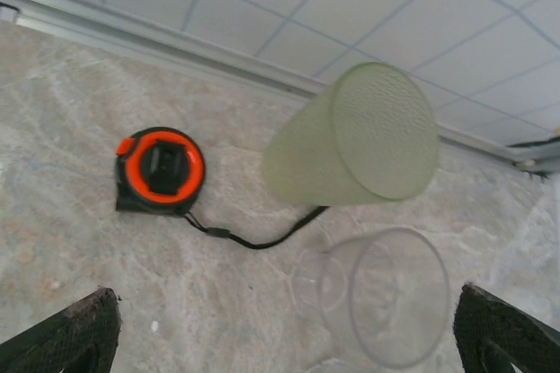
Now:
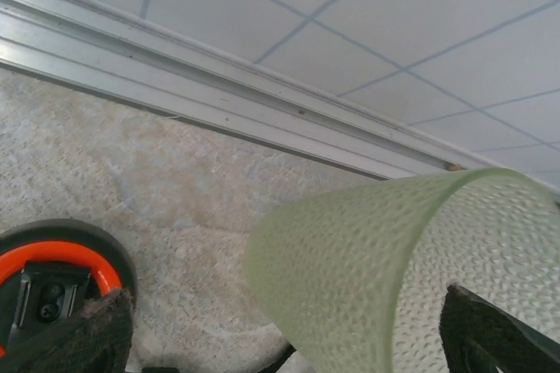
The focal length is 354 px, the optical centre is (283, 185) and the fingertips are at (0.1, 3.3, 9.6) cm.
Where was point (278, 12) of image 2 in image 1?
[268, 17]
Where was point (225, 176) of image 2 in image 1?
[245, 117]
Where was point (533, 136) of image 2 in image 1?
[452, 91]
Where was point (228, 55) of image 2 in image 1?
[239, 52]
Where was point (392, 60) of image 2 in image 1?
[343, 42]
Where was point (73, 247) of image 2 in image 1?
[175, 135]
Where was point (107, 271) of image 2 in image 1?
[193, 150]
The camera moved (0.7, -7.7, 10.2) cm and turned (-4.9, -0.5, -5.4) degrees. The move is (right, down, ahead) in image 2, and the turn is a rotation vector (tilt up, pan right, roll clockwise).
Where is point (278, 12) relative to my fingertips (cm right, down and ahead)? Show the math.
Match in image 1: (268, 17)
Lens distortion: small, but the parallax is too slight for a reliable depth
Depth ≈ 16.5 cm
Right of the camera = (x − centre x) × depth ÷ focal length = (278 − 283) × 16.5 ÷ 354 = -0.2 cm
Down from the camera = (y − centre y) × depth ÷ focal length = (12 − 185) × 16.5 ÷ 354 = -8.1 cm
Offset = (right, down, depth) − fingertips = (-0.2, -8.1, 16.5) − (0.1, 3.3, 9.6) = (-0.3, -11.4, 6.9) cm
Would the fingertips close on that exact spot? no
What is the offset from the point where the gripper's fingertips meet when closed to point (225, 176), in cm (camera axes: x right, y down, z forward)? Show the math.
Match in image 1: (245, 117)
Lens distortion: small
Corrected for the turn = (245, 117) rotated by (4.9, 0.5, 5.4) degrees = (256, 82)
Parallax in y = 82 − 176 = -94 px
Pixels from centre = 82 − 185 = -103 px
Depth = (focal length × move down − pixels from centre × move ahead) ÷ parallax = (354 × (-7.7) − (-103) × 10.2) ÷ (-94) = (-2725.8 − (-1050.6)) ÷ (-94) = -1675.2 ÷ (-94) = 17.8 cm
Right of the camera = (x − centre x) × depth ÷ focal length = (225 − 283) × 17.8 ÷ 354 = -2.9 cm
Down from the camera = (y − centre y) × depth ÷ focal length = (176 − 185) × 17.8 ÷ 354 = -0.5 cm
Offset = (right, down, depth) − fingertips = (-2.9, -0.5, 17.8) − (0.1, 3.3, 9.6) = (-3.0, -3.8, 8.2) cm
Would the fingertips close on that exact spot? no
